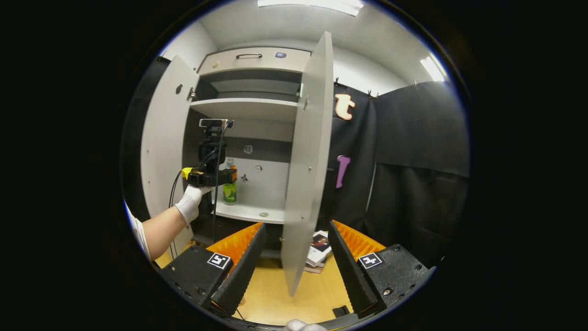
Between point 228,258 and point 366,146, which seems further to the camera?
point 366,146

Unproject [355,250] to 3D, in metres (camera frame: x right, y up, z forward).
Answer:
(0.049, -0.067, 0.086)

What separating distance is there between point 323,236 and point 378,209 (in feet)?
2.157

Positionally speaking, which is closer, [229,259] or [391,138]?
[229,259]

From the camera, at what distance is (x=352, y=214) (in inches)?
46.04

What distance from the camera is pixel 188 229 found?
1.425 feet

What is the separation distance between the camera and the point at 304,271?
508 mm

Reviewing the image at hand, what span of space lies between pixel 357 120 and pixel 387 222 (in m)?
1.016

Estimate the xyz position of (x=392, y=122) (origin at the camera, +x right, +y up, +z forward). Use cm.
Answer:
(83.4, 52.7, 85.1)

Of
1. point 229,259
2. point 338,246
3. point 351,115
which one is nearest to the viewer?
point 229,259

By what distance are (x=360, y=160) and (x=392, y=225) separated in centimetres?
70.1

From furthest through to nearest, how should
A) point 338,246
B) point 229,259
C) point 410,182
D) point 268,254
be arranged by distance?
point 410,182 → point 268,254 → point 338,246 → point 229,259

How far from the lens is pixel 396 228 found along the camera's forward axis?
0.772m

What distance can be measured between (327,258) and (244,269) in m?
0.715

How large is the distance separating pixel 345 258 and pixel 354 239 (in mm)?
25

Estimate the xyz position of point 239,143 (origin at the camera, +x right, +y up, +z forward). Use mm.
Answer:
(-265, 183, 620)

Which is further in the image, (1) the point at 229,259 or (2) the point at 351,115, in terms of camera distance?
(2) the point at 351,115

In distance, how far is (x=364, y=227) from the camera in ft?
3.663

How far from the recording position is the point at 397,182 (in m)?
0.853

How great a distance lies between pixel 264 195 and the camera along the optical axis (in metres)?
0.688

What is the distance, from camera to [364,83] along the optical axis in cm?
93.9

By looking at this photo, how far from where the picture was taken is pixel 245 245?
0.332 feet

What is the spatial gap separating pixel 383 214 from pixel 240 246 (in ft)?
3.926
